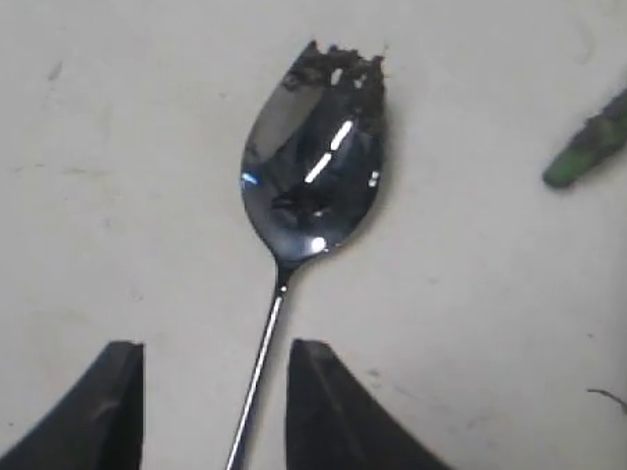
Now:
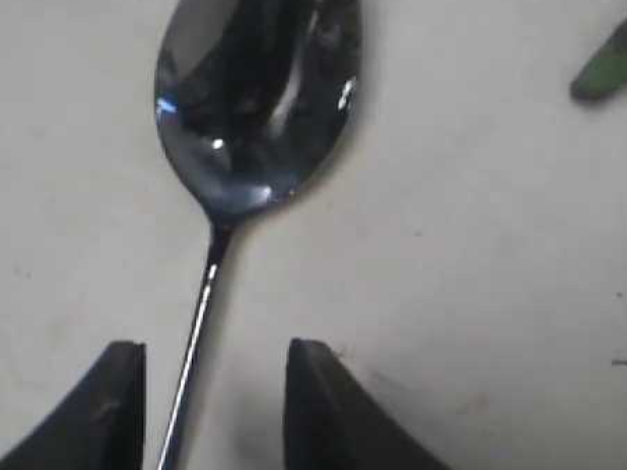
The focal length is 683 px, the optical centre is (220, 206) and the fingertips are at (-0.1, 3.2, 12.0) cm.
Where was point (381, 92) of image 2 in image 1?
[405, 177]
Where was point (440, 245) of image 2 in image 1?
[449, 290]
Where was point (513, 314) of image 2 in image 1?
[507, 347]
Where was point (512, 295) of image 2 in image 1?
[505, 332]
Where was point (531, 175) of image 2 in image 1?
[517, 241]
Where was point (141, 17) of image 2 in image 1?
[233, 118]
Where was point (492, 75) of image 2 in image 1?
[485, 167]
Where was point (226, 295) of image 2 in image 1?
[287, 322]
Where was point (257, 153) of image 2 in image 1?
[313, 215]
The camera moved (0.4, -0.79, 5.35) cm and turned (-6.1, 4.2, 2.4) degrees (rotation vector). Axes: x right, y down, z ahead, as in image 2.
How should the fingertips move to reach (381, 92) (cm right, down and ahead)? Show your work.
In image 1: (405, 177)
Lens distortion: small
Corrected for the turn = (405, 177) rotated by (6.1, -4.2, -2.4) degrees = (351, 98)
Disparity in x = 351 - 381 = -30 px
Pixels from centre = 351 - 220 = 131 px
Depth = (focal length * move right - pixels from centre * move ahead) / disparity = (683 * 0.4 - 131 * 5.35) / (-30) = (273.2 - 700.85) / (-30) = -427.65 / (-30) = 14.3 cm
Right of the camera = (x - centre x) * depth / focal length = (381 - 220) * 14.3 / 683 = 3.4 cm
Down from the camera = (y - centre y) * depth / focal length = (92 - 206) * 14.3 / 683 = -2.4 cm
From the fingertips = (right, down, depth) - fingertips = (3.4, -2.4, 14.3) - (-0.1, 3.2, 12.0) = (3.5, -5.6, 2.3) cm
Is that point where the fingertips would close? no
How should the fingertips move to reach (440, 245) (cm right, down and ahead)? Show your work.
In image 1: (449, 290)
Lens distortion: small
Corrected for the turn = (449, 290) rotated by (6.1, -4.2, -2.4) degrees = (395, 208)
Disparity in x = 395 - 440 = -45 px
Pixels from centre = 395 - 220 = 175 px
Depth = (focal length * move right - pixels from centre * move ahead) / disparity = (683 * 0.4 - 175 * 5.35) / (-45) = (273.2 - 936.25) / (-45) = -663.05 / (-45) = 14.7 cm
Right of the camera = (x - centre x) * depth / focal length = (440 - 220) * 14.7 / 683 = 4.7 cm
Down from the camera = (y - centre y) * depth / focal length = (245 - 206) * 14.7 / 683 = 0.8 cm
From the fingertips = (right, down, depth) - fingertips = (4.7, 0.8, 14.7) - (-0.1, 3.2, 12.0) = (4.8, -2.4, 2.7) cm
Is that point where the fingertips would close? no
